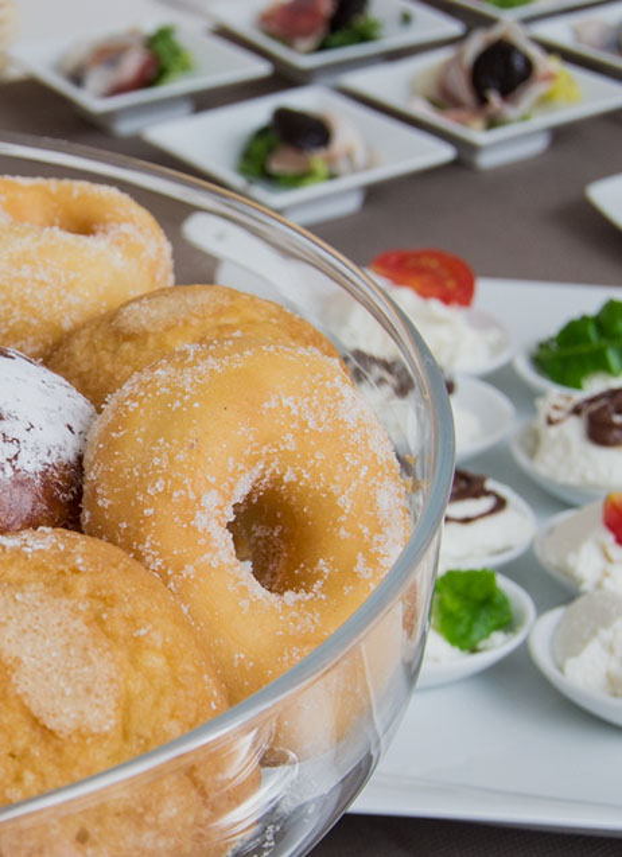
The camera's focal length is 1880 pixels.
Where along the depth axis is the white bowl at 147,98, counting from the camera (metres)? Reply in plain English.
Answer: The distance between the lens and the white bowl at 147,98 is 0.877 meters.
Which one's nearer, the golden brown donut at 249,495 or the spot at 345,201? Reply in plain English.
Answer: Between the spot at 345,201 and the golden brown donut at 249,495, the nearer to the camera turns out to be the golden brown donut at 249,495.
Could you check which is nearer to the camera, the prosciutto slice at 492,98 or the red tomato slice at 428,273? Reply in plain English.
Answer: In this photo, of the prosciutto slice at 492,98 and the red tomato slice at 428,273, the one closer to the camera is the red tomato slice.
